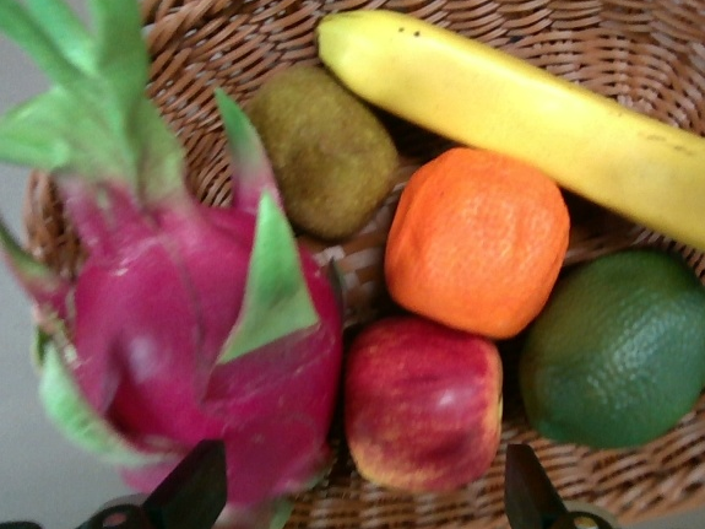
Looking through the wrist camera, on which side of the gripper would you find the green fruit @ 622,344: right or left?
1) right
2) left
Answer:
1) right
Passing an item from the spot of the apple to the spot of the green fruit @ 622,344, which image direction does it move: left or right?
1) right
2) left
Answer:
1) right
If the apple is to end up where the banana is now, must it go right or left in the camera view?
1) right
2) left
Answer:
1) right
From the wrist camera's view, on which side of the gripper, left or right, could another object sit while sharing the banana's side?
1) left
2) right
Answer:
2) right
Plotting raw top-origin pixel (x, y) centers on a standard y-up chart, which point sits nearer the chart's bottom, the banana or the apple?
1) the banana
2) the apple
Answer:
1) the banana
